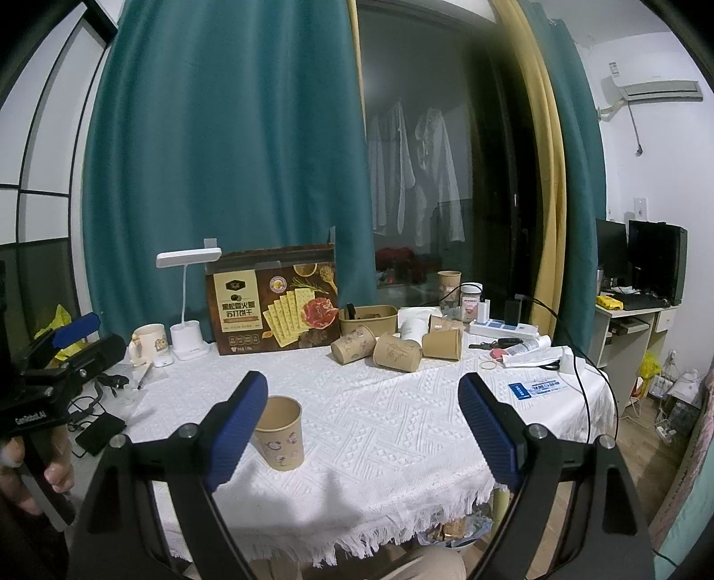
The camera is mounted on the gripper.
[INFO] lens-to-spot at (x=324, y=88) distance: 58.5 centimeters.
[INFO] straight-line distance the spot at (x=137, y=264) to the spot at (x=424, y=183): 118.7 centimeters.
[INFO] the spot at (x=413, y=116) distance to camera: 102.2 centimeters.
